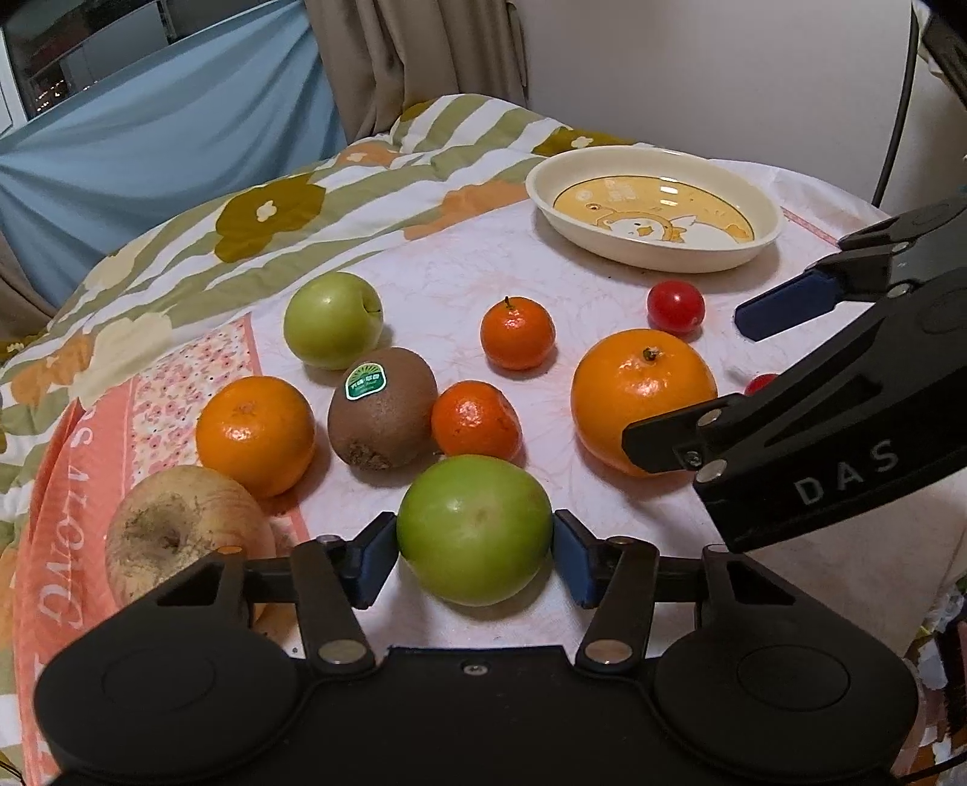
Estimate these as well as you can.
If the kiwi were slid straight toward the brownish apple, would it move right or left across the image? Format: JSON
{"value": "left"}
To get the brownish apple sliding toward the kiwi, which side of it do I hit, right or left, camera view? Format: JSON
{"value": "left"}
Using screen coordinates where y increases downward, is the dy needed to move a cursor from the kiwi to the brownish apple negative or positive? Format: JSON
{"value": "positive"}
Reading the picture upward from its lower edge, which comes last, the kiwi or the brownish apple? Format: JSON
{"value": "the kiwi"}
